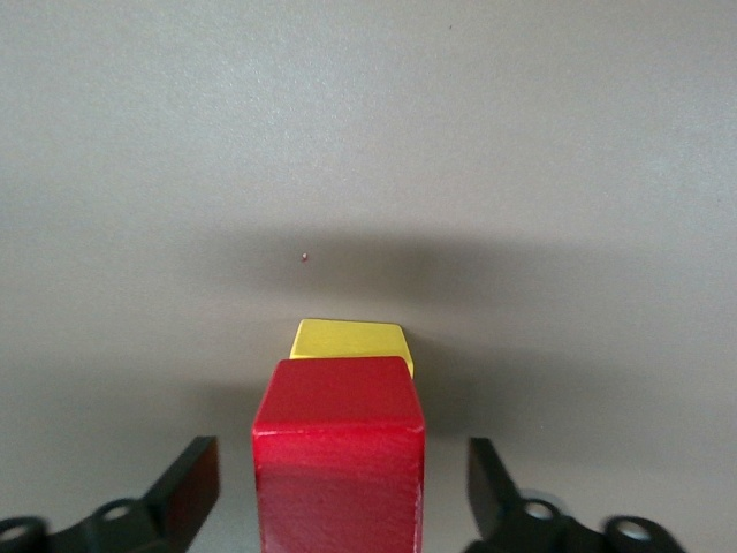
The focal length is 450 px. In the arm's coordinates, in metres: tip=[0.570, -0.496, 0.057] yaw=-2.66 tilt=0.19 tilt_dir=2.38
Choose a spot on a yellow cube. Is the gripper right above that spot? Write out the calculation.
Yellow cube: pixel (349, 341)
Where the gripper would land: (344, 450)
Offset right in the picture ≈ 0.003 m
Offset up in the picture ≈ 0.028 m
Picture right, in the arm's axes = (cos(yaw), sin(yaw)) = (cos(-2.66), sin(-2.66)) = (-0.886, -0.463)
Picture up, in the arm's axes = (-sin(yaw), cos(yaw)) = (0.463, -0.886)
Move = offset right × picture right + offset up × picture up = 0.003 × (-0.886, -0.463) + 0.028 × (0.463, -0.886) = (0.010, -0.026) m
New position = tip + move = (0.570, -0.496) + (0.010, -0.026) = (0.580, -0.522) m
Distance to move = √(0.010² + (-0.026)²) = 0.028 m
Lined up (within 0.02 m)? 0.028 ≥ 0.02, so no
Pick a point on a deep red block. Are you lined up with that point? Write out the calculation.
Deep red block: pixel (339, 461)
Where the gripper would land: (344, 450)
Offset right in the picture ≈ 0.000 m
Offset up in the picture ≈ 0.024 m, after correcting for the viewing angle (in raw pixels, the point is below the landing spot)
Picture right, in the arm's axes = (cos(yaw), sin(yaw)) = (cos(-2.66), sin(-2.66)) = (-0.886, -0.463)
Picture up, in the arm's axes = (-sin(yaw), cos(yaw)) = (0.463, -0.886)
Move = offset right × picture right + offset up × picture up = 0.000 × (-0.886, -0.463) + 0.024 × (0.463, -0.886) = (0.011, -0.021) m
New position = tip + move = (0.570, -0.496) + (0.011, -0.021) = (0.581, -0.517) m
Distance to move = √(0.011² + (-0.021)²) = 0.024 m
Lined up (within 0.02 m)? 0.024 ≥ 0.02, so no
